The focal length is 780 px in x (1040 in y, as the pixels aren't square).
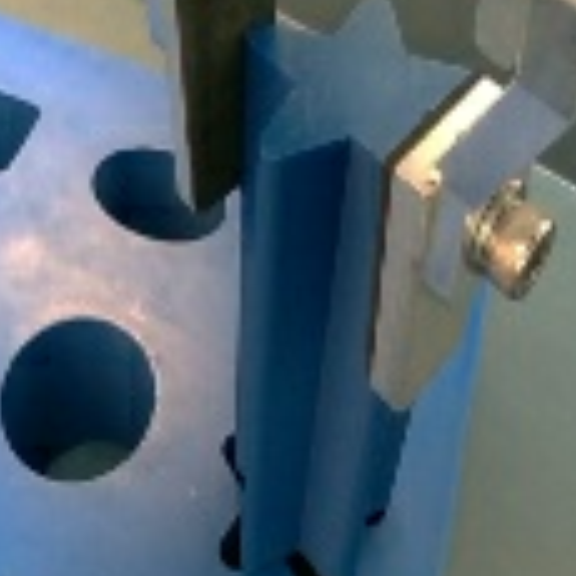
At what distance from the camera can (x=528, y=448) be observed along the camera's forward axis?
0.288 m

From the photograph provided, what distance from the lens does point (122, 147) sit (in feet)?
0.894

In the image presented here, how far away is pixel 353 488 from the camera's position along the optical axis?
6.41 inches

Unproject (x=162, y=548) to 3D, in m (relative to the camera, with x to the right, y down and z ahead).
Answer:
(-0.032, 0.051, 0.198)

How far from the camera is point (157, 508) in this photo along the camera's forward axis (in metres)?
0.204

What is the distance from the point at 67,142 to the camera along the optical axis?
271mm

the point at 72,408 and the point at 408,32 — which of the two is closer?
the point at 72,408

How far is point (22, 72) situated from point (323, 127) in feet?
0.628

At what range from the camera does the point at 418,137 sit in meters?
0.125

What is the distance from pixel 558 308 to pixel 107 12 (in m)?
0.236

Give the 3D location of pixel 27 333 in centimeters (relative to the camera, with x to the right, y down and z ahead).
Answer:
(-7.6, 1.0, 22.9)

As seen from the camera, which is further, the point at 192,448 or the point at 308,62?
the point at 192,448

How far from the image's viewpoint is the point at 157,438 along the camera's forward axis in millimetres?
214

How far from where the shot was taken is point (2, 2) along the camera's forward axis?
0.389 m

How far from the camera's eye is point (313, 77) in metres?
0.137

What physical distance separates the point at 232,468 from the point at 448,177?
0.399ft

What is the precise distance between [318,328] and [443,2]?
250mm

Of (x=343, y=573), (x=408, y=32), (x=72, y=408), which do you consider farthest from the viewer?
(x=408, y=32)

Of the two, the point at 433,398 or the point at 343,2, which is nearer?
the point at 433,398

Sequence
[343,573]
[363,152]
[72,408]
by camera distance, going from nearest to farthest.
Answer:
[363,152] < [343,573] < [72,408]

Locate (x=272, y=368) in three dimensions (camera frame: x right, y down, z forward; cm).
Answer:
(-0.3, 1.2, 15.0)

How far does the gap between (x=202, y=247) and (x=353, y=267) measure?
122mm
